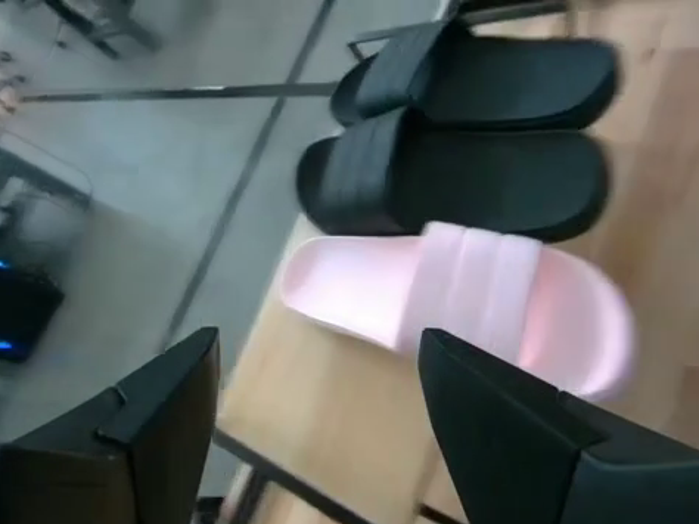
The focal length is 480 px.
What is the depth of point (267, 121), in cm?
226.0
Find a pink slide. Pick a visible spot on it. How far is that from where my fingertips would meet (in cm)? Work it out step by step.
Where the fingertips would meet: pixel (330, 353), depth ≈ 11.0 cm
Pink slide: pixel (477, 301), depth ≈ 29.5 cm
Ahead = object depth - fingertip depth = 29.5 - 11.0 = 18.5 cm
Right of the fingertips ≈ 10.8 cm
Down from the fingertips ≈ 0.1 cm
Straight-line distance = sqrt(ahead^2 + right^2 + down^2) = sqrt(18.5^2 + 10.8^2 + 0.1^2) = 21.4 cm
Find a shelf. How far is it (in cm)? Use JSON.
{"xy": [298, 406], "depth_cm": 41.4}
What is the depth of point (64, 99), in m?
3.919
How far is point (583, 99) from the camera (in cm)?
31.9
